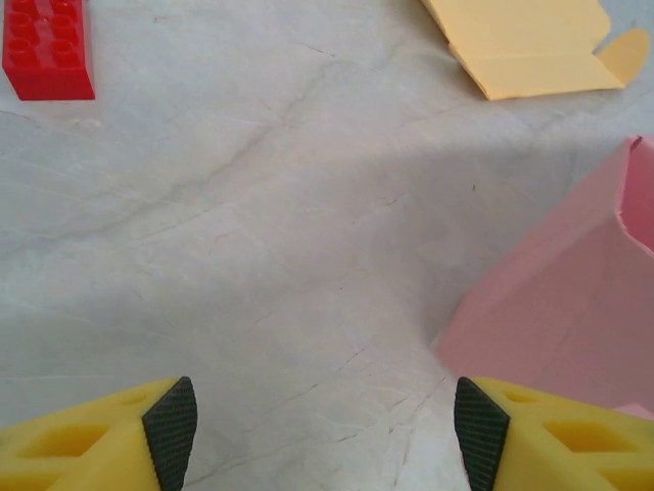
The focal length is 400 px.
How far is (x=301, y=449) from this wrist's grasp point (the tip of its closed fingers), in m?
0.072

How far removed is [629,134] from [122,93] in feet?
1.137

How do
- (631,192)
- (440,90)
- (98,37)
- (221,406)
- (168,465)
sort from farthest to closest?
(440,90) > (98,37) > (221,406) > (631,192) > (168,465)

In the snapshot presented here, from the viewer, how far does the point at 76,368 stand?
0.144m

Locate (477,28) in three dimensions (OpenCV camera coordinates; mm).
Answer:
(120, -168, 306)

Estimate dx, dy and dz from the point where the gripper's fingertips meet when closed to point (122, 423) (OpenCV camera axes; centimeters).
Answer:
(-3.5, -0.5, -2.5)

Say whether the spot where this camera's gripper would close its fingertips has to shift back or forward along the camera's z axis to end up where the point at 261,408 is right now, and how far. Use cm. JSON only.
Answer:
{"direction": "forward", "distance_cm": 6.1}

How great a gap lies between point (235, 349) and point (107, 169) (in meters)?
0.100

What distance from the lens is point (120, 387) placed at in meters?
0.145

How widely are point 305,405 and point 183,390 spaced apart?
0.082 m

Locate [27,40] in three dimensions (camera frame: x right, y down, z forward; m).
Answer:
(-0.128, -0.090, 0.173)

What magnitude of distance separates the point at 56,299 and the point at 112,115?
3.70 inches

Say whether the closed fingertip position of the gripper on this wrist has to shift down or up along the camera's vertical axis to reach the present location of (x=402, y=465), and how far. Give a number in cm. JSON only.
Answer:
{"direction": "down", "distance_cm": 5.1}

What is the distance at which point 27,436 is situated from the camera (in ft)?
0.210

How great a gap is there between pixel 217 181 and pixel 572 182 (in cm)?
22.3

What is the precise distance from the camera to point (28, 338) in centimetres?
14.4

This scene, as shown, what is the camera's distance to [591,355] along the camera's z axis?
123mm

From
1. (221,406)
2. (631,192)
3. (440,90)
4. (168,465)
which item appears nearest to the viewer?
(168,465)

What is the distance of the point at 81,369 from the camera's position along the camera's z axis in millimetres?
144

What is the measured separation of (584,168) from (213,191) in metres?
0.242

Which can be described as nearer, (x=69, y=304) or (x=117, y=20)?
(x=69, y=304)

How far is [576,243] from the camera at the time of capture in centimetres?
11.0

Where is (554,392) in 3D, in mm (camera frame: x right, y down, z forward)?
(82, 51, 140)

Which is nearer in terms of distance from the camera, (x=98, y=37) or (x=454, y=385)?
(x=454, y=385)

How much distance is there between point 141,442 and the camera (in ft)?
0.221

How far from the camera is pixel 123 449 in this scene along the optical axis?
0.062 meters

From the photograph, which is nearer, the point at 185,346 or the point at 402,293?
the point at 185,346
